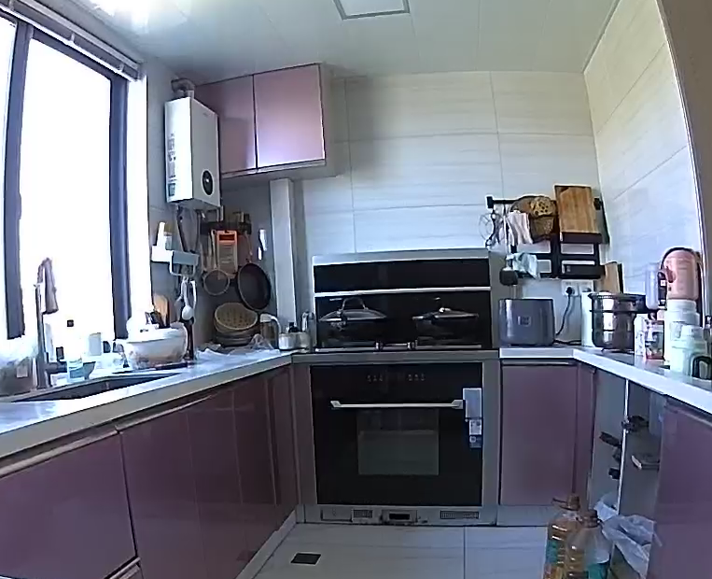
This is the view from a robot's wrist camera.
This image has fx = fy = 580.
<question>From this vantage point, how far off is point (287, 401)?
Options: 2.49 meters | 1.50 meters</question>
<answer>2.49 meters</answer>
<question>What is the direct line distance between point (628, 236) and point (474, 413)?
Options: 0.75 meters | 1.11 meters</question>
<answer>1.11 meters</answer>
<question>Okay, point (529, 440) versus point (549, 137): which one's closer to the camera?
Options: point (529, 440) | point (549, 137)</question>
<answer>point (529, 440)</answer>
